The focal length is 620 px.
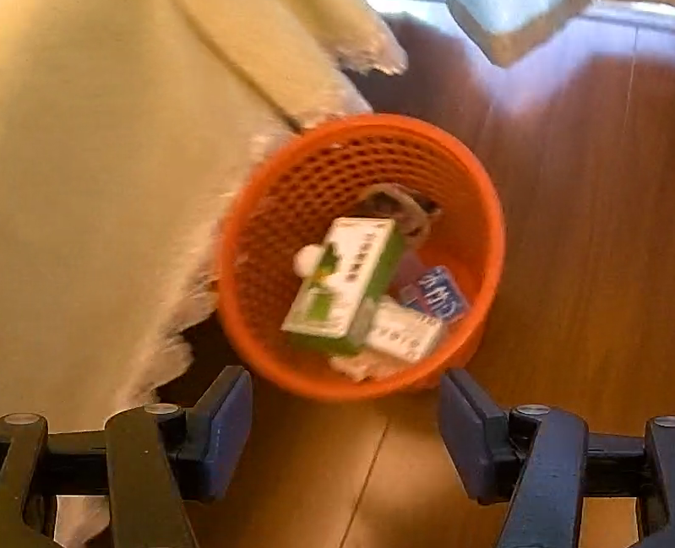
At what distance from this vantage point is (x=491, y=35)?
58.8 centimetres

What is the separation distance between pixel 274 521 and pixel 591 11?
664 mm

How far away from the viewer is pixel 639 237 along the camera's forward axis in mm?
575

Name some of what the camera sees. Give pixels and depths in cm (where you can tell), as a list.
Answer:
- orange mesh bin [287, 204]
- white box [405, 335]: 43.7 cm
- blue packet [439, 290]
- green-and-white carton [342, 289]: 45.6 cm

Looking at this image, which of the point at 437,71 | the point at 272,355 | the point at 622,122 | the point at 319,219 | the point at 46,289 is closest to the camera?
the point at 46,289

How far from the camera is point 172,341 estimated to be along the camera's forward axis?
500 millimetres

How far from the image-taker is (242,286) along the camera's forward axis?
0.470 metres

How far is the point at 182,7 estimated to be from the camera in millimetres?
416

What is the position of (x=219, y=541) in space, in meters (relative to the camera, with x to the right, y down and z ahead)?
(-0.121, 0.275, 0.601)

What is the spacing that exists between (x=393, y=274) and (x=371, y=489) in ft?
0.737

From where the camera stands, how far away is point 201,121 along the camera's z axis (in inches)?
18.02

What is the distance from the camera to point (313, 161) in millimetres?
496

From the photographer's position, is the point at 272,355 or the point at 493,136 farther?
the point at 493,136

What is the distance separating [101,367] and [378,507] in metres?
0.287

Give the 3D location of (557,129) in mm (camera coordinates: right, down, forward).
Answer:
(237, -153, 638)

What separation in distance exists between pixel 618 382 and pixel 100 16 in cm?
53.0

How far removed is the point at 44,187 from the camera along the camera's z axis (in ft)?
1.200

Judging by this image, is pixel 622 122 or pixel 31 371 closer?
pixel 31 371
